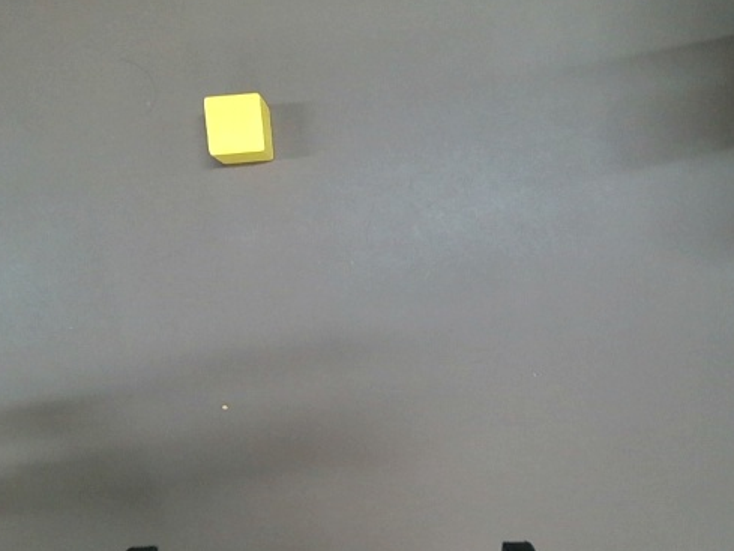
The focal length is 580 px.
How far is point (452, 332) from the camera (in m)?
0.576
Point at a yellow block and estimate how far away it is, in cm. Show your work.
Pixel: (237, 119)
Endpoints: (206, 131), (270, 126)
Apparent span = √((270 - 206)² + (131 - 126)²) = 64 px
Real span ≈ 5.6 cm
Depth = focal length · real span / apparent span = 580 · 5.6 / 64 = 50.8 cm
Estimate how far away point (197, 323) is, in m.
0.578
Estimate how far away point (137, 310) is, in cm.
57.7
